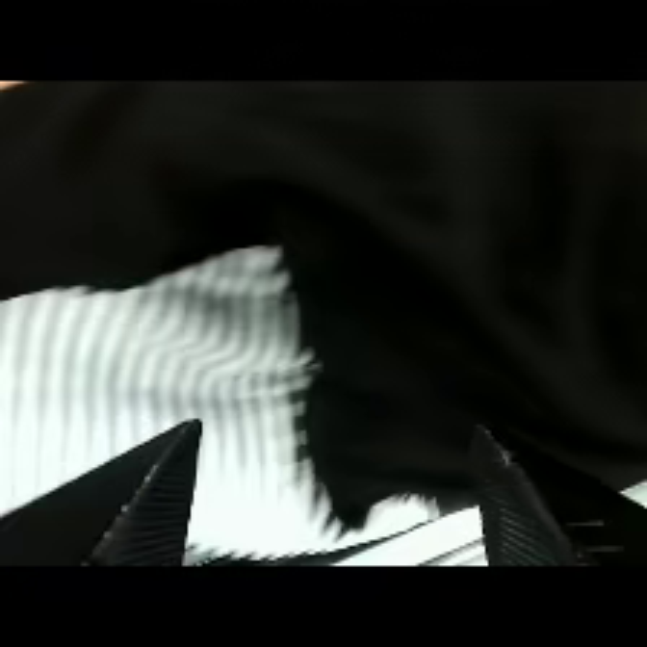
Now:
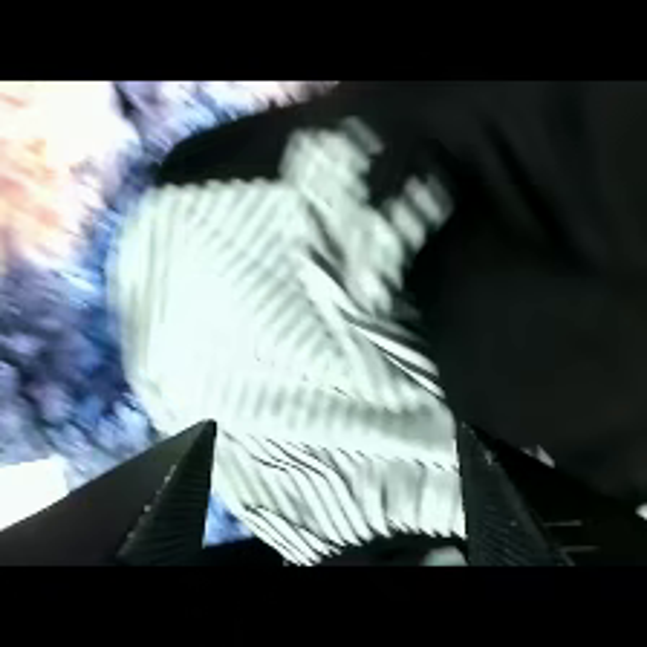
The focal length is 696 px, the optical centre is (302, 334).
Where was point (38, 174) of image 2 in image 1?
out of view
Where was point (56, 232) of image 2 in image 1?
out of view
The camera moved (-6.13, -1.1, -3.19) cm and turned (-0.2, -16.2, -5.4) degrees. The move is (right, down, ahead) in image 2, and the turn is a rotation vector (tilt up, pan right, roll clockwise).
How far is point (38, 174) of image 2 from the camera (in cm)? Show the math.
Match in image 1: out of view, so can't triangulate
Estimated depth ≈ 35.9 cm
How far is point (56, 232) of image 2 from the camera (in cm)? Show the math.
Match in image 1: out of view, so can't triangulate
Estimated depth ≈ 36.5 cm
